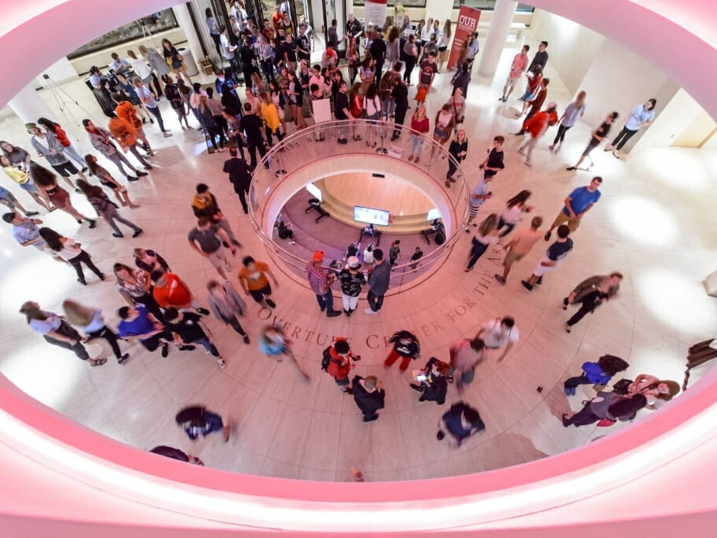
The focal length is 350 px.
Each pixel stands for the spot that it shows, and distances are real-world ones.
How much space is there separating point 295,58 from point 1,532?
12.5 metres

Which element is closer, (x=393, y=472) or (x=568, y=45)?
(x=393, y=472)

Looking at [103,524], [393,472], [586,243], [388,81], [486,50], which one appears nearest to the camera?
[103,524]

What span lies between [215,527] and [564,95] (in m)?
14.2

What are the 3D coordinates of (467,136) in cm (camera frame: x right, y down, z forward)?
(312, -378, 1006)

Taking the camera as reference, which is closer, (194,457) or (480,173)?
(194,457)

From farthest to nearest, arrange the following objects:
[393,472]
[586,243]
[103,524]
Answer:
[586,243] > [393,472] > [103,524]

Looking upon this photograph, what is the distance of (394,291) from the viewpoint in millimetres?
7312

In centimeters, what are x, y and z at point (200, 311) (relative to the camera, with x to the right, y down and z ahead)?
(-293, 80, 667)

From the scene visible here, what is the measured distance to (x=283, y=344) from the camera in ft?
17.3

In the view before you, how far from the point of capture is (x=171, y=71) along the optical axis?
446 inches

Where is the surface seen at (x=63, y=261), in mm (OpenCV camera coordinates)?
(-5894, -140, 7206)

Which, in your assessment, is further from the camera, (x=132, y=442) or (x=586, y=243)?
(x=586, y=243)

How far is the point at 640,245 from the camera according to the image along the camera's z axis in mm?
7655

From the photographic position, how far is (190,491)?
2.60 metres

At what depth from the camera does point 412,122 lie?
29.0ft

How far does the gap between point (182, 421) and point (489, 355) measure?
4.89 metres

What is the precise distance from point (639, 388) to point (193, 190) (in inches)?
375

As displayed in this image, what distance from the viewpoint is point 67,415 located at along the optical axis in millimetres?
5531

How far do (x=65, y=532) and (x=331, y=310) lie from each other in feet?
15.6

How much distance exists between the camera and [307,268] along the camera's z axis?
597 centimetres

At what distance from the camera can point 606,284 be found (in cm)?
550

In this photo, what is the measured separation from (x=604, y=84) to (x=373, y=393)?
10.8 meters
